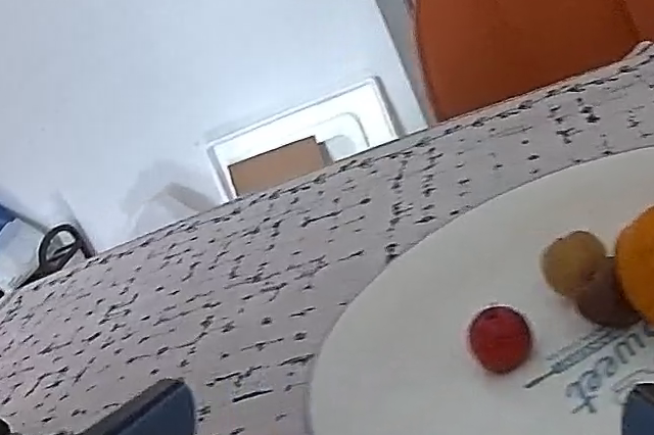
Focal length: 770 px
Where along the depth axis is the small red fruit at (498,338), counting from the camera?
0.274 meters
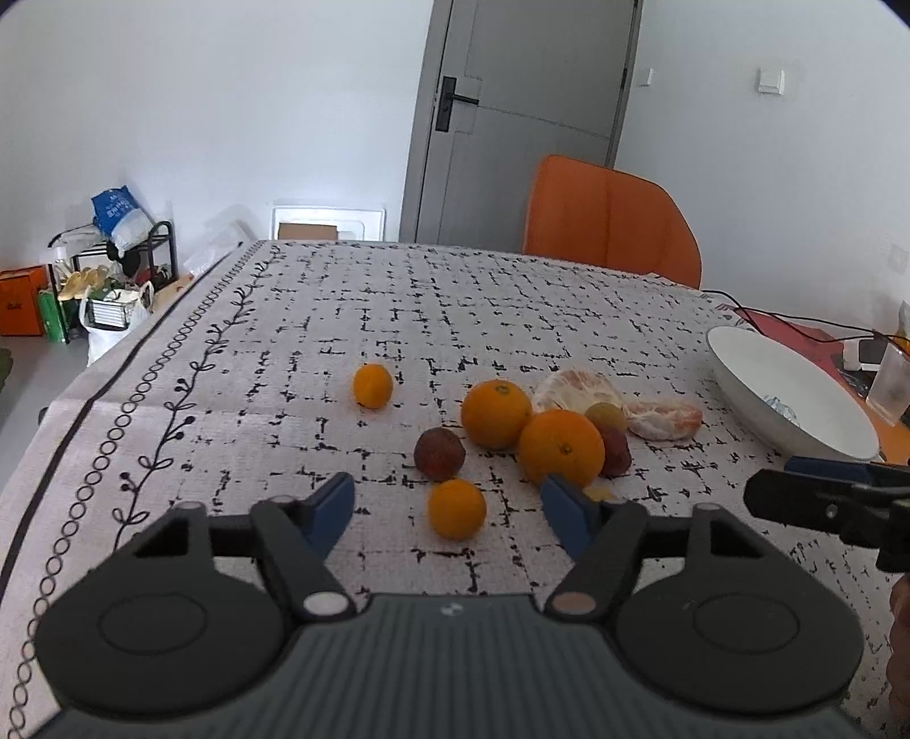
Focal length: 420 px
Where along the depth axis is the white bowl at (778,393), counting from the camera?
0.333 meters
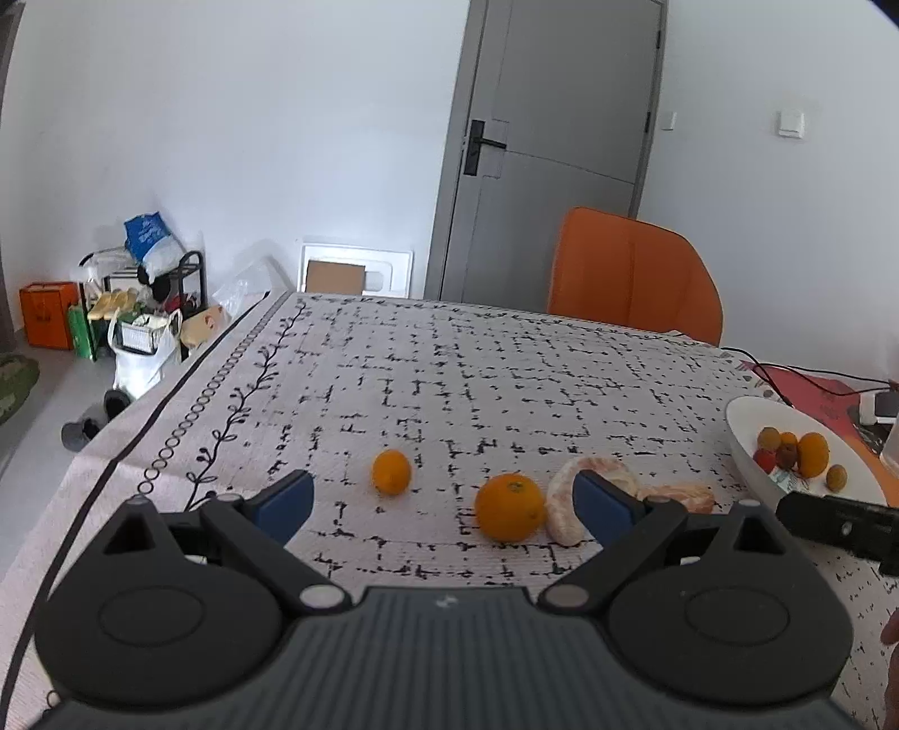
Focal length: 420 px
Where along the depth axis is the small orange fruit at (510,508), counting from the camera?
0.205 meters
